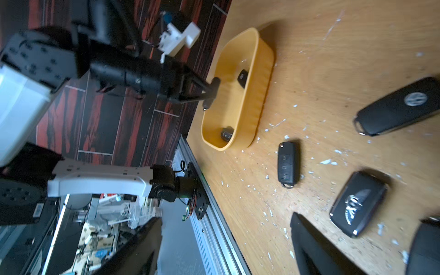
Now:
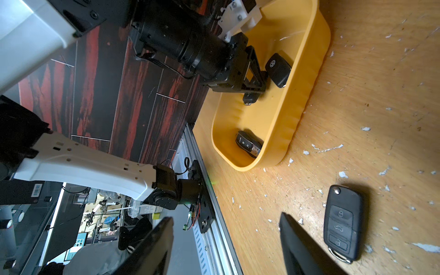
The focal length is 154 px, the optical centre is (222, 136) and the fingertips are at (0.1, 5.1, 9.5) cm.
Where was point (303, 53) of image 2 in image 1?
[254, 66]
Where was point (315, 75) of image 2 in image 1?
[267, 80]
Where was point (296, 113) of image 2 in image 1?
[257, 106]
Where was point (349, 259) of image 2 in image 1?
[291, 185]
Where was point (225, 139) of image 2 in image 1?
[212, 135]
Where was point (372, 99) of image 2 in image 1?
[296, 88]
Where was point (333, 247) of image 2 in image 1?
[283, 180]
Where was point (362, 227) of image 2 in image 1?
[296, 162]
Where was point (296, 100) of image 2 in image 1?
[255, 97]
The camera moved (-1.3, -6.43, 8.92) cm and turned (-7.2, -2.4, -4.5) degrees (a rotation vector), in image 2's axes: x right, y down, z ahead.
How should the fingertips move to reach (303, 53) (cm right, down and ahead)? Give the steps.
Match in image 1: (254, 66)
Lens distortion: small
Without the rotation = (254, 66) rotated by (7.2, 2.4, 4.5) degrees = (270, 43)
Parallax in x = 270 - 303 = -33 px
Pixels from centre = 270 - 222 = 48 px
Depth = (focal length * move right - pixels from centre * move ahead) / parallax = (154 * (-1.3) - 48 * 8.92) / (-33) = (-200.2 - 428.16) / (-33) = -628.36 / (-33) = 19.0 cm
Right of the camera ~ 10.0 cm
Down from the camera ~ -9.5 cm
Offset = (right, down, depth) - fingertips = (10.0, -9.5, 19.0) - (0.1, 5.1, 9.5) = (9.9, -14.6, 9.5) cm
Between the fingers? no
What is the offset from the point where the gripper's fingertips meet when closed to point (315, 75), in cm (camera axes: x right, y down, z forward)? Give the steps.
Match in image 1: (267, 80)
Lens distortion: small
Without the rotation = (267, 80) rotated by (7.2, 2.4, 4.5) degrees = (282, 60)
Parallax in x = 282 - 315 = -33 px
Pixels from centre = 282 - 222 = 60 px
Depth = (focal length * move right - pixels from centre * move ahead) / parallax = (154 * (-1.3) - 60 * 8.92) / (-33) = (-200.2 - 535.2) / (-33) = -735.4 / (-33) = 22.3 cm
Right of the camera ~ 13.5 cm
Down from the camera ~ -8.1 cm
Offset = (right, down, depth) - fingertips = (13.5, -8.1, 22.3) - (0.1, 5.1, 9.5) = (13.4, -13.2, 12.8) cm
Between the fingers? no
